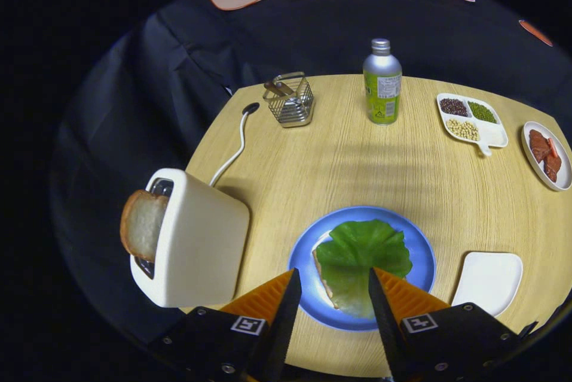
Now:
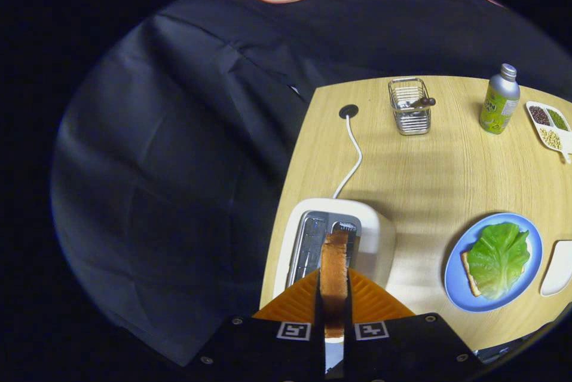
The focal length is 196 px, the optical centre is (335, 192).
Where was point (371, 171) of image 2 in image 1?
[247, 160]
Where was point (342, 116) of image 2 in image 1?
[243, 112]
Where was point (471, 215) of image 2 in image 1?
[332, 208]
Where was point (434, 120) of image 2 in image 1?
[318, 113]
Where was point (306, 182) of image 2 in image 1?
[198, 170]
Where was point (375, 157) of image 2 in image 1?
[254, 148]
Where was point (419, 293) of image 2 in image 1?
hidden
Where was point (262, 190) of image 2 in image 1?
hidden
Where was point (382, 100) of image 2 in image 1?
hidden
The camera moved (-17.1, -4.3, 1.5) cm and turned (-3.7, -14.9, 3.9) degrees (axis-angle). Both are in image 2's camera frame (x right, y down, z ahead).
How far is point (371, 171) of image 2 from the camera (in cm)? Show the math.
In image 1: (247, 160)
Lens distortion: too large to triangulate
Depth ≈ 41.1 cm
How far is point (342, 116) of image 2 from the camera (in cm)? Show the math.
In image 1: (243, 112)
Lens distortion: too large to triangulate
Depth ≈ 50.1 cm
